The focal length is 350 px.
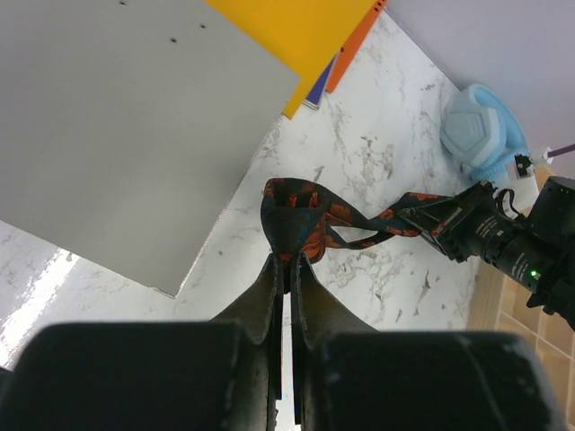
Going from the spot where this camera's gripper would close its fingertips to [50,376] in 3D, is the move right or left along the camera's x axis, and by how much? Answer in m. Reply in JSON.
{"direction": "left", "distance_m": 0.020}

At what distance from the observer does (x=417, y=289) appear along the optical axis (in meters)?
0.544

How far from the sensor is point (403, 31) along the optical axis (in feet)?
2.054

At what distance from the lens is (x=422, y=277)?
0.553 metres

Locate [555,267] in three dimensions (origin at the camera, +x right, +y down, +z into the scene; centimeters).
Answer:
(25.4, 4.8, 33.6)

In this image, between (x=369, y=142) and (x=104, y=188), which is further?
(x=369, y=142)

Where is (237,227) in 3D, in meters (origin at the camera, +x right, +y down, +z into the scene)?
(-0.066, 0.013, 0.425)

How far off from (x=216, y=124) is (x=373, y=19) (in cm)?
36.7

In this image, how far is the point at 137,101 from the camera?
0.336m

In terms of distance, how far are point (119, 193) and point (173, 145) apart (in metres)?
0.070

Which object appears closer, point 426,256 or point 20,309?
point 20,309

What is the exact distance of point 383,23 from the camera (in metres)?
0.602

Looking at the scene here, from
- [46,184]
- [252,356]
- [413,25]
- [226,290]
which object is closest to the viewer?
[252,356]

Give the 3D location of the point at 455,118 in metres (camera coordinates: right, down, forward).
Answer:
(0.278, -0.169, 0.598)

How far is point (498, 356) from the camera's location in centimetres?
3.1

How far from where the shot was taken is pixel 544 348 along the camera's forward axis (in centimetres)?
60.5

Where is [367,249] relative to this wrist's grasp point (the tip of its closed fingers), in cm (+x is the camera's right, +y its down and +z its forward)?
(11.0, 2.8, 36.0)

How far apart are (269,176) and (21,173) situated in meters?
0.257

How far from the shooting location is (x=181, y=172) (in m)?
0.356

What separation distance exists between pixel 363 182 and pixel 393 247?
0.109 m

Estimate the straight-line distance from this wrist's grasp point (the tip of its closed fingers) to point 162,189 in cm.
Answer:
24.3

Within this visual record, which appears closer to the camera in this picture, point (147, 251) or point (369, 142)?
point (147, 251)

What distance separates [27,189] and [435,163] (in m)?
0.572

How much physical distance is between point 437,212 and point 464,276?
0.206 metres

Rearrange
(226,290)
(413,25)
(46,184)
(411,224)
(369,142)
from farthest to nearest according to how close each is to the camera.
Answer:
(413,25), (369,142), (411,224), (226,290), (46,184)

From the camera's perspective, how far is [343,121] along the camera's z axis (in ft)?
1.730

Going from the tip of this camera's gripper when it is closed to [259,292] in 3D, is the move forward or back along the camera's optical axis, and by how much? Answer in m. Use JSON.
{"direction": "back", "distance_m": 0.051}
